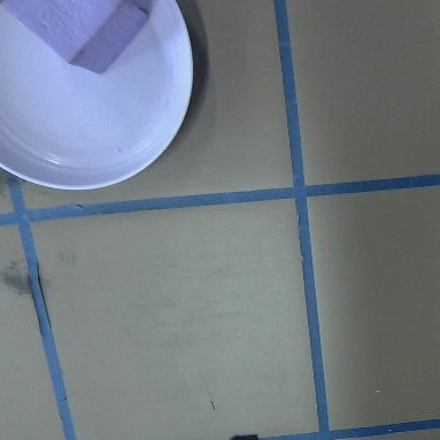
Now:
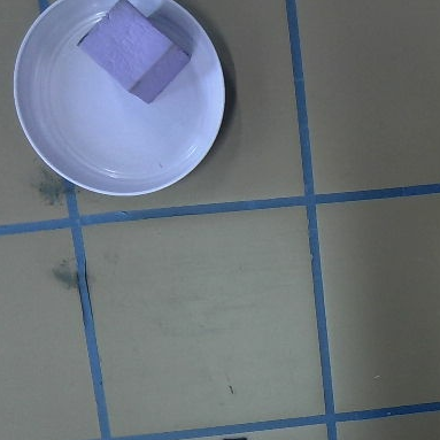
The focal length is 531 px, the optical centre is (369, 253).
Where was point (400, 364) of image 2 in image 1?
[403, 378]
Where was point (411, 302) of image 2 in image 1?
[418, 310]
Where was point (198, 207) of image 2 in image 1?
[166, 200]
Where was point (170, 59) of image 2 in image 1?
[121, 19]
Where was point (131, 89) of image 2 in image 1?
[73, 60]
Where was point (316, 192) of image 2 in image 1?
[307, 183]
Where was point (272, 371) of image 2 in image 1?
[259, 385]
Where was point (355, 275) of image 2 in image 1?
[353, 279]
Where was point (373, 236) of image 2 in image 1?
[375, 234]
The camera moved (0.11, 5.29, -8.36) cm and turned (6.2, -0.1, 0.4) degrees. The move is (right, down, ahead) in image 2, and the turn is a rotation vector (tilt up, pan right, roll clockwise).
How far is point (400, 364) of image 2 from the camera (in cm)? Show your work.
Match in image 1: (403, 378)
Lens distortion: small
Without the rotation = (403, 378) rotated by (-6.2, 0.1, -0.4) degrees = (406, 440)
Disparity in y = 440 - 364 = 76 px
Pixels from centre = 440 - 253 = 187 px
Depth = (focal length × move down - pixels from centre × move ahead) / disparity = (531 × 5.29 - 187 × (-8.36)) / 76 = (2808.99 - (-1563.32)) / 76 = 4372.31 / 76 = 57.5 cm
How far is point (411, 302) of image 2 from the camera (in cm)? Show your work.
Match in image 1: (418, 310)
Lens distortion: small
Without the rotation = (418, 310) rotated by (-6.2, 0.1, -0.4) degrees = (420, 369)
Disparity in y = 369 - 302 = 67 px
Pixels from centre = 369 - 253 = 116 px
Depth = (focal length × move down - pixels from centre × move ahead) / disparity = (531 × 5.29 - 116 × (-8.36)) / 67 = (2808.99 - (-969.76)) / 67 = 3778.75 / 67 = 56.4 cm
